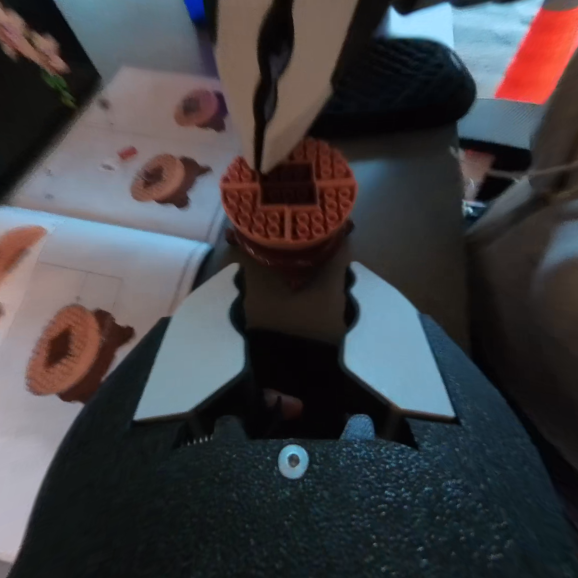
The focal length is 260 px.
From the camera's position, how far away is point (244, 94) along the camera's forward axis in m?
0.13

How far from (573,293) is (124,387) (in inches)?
7.42

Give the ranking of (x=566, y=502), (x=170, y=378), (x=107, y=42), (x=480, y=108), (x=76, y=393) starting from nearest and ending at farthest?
(x=170, y=378) → (x=76, y=393) → (x=566, y=502) → (x=107, y=42) → (x=480, y=108)

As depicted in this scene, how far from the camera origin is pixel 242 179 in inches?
6.09

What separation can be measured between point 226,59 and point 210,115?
156 millimetres

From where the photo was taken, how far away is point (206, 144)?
24.1 centimetres

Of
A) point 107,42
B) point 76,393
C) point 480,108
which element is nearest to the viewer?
point 76,393

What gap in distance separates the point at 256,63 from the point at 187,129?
16.1 cm

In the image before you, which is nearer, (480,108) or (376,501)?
(376,501)

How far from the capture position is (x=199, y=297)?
103 millimetres

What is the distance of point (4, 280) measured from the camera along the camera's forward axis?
18.8 cm

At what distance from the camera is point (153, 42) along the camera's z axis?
1.003ft

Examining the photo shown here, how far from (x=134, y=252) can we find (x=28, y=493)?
0.483 ft

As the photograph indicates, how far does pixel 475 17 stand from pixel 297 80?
2.36 meters

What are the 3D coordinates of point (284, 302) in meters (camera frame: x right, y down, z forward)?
(-0.003, 0.009, 0.183)

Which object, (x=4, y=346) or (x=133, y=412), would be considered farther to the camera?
(x=4, y=346)

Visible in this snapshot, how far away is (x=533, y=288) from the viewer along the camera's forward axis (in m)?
0.15

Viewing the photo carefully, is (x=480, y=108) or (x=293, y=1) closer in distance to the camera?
(x=293, y=1)

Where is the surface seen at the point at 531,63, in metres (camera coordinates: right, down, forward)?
(0.813, -0.760, 0.831)

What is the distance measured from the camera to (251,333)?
0.554 ft

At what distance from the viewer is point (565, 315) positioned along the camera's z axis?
0.433ft

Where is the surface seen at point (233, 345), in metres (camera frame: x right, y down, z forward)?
(-0.017, 0.017, 0.081)

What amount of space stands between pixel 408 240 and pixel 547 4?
3.928 feet
